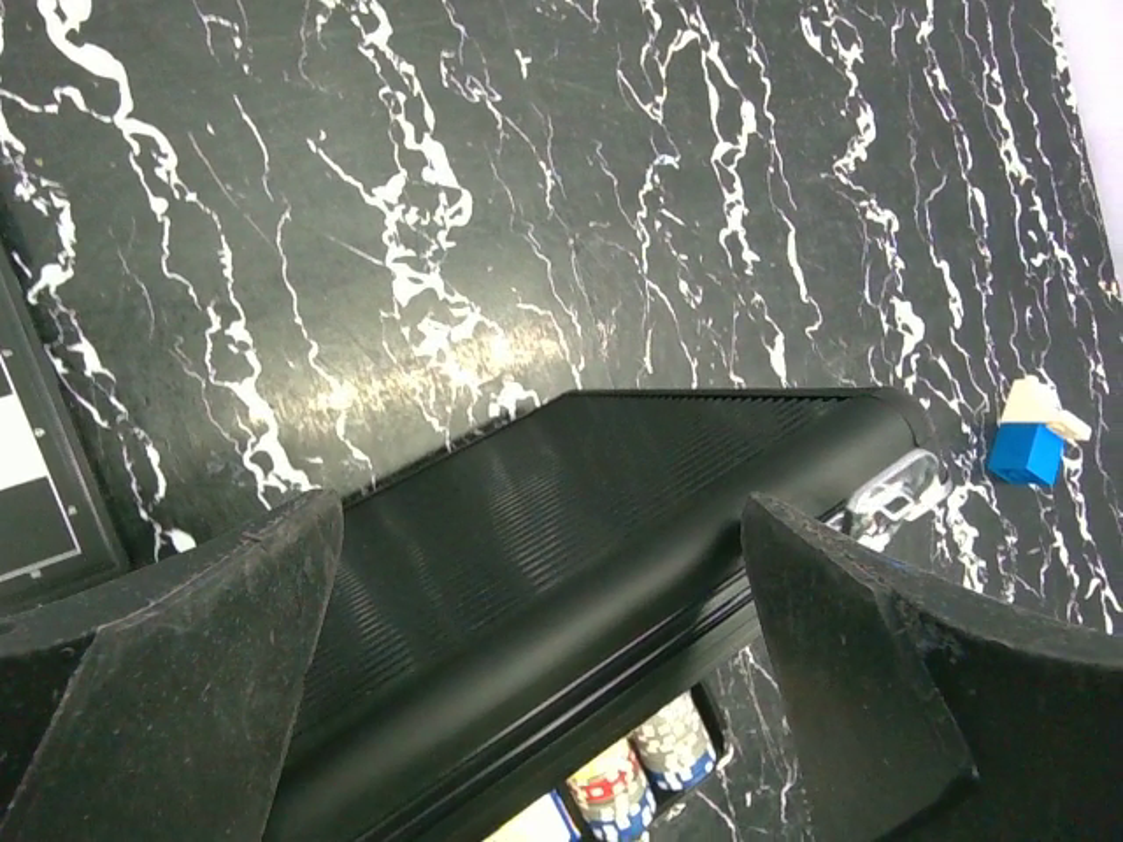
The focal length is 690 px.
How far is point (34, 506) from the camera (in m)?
0.287
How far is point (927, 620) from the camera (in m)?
0.079
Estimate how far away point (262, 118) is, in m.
0.344
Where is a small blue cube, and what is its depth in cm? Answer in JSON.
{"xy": [1027, 451], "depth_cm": 50.9}
